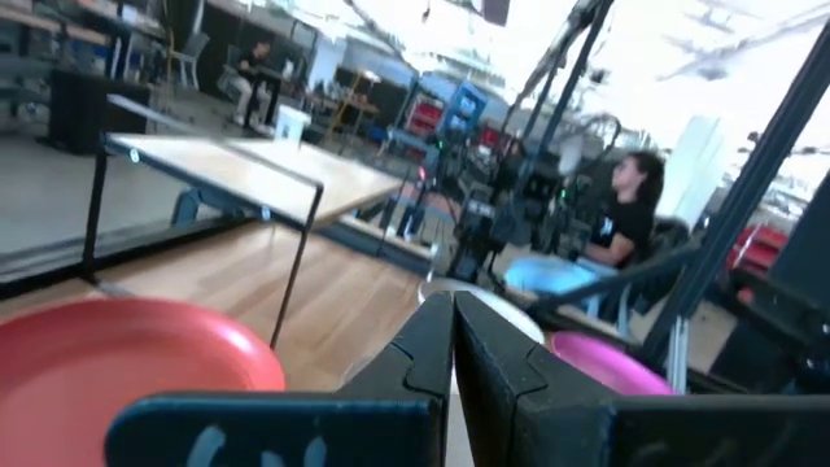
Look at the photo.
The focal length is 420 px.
left or right from the fingertips to the plate near <101, 352>: Left
Wrist-cam up/down from the gripper axis toward the plate near <101, 352>: Down
axial distance tip to the plate near <101, 352>: 17.9 centimetres
